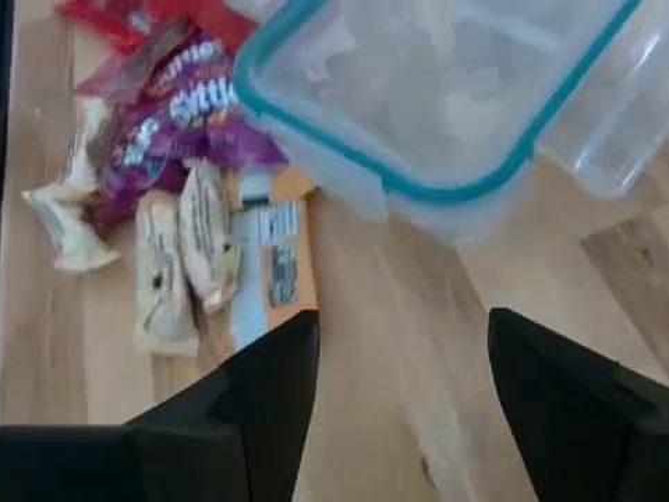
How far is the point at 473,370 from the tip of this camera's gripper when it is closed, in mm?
74

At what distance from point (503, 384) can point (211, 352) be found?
13.9 centimetres

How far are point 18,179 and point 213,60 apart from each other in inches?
5.59

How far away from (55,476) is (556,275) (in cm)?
17.6

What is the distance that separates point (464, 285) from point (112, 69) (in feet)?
0.852

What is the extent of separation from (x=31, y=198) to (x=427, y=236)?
0.212 m

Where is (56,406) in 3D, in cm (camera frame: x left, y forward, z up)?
(12.5, 21.1, -7.0)

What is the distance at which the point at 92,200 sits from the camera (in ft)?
0.796

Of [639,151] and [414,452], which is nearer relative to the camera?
[414,452]

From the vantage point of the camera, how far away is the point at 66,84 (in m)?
0.317

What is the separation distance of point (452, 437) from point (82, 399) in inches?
6.39

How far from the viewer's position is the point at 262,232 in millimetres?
216

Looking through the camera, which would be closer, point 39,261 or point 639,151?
point 639,151

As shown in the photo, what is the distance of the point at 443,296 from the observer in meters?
0.184

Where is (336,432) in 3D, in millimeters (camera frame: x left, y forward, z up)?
(-1, 173, -70)

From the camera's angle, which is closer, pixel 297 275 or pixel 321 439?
pixel 321 439

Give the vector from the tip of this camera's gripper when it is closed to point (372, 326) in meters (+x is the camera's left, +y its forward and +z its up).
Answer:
(0.001, 0.078, -0.012)

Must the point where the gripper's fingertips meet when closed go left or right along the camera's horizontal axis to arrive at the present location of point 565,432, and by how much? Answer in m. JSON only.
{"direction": "right", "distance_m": 0.020}

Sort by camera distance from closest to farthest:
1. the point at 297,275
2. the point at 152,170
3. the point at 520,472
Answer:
1. the point at 520,472
2. the point at 297,275
3. the point at 152,170

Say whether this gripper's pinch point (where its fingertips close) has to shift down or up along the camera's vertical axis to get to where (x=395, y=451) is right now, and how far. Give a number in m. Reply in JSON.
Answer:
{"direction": "down", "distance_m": 0.055}

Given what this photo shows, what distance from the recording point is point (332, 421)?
175mm

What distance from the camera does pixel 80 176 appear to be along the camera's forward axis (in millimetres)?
243

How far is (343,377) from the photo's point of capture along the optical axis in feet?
0.594

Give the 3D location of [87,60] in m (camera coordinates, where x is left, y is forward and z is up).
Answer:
(0.171, 0.323, 0.132)

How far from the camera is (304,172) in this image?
222 millimetres

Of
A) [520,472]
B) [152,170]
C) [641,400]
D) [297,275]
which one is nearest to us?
[641,400]

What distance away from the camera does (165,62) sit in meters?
0.280
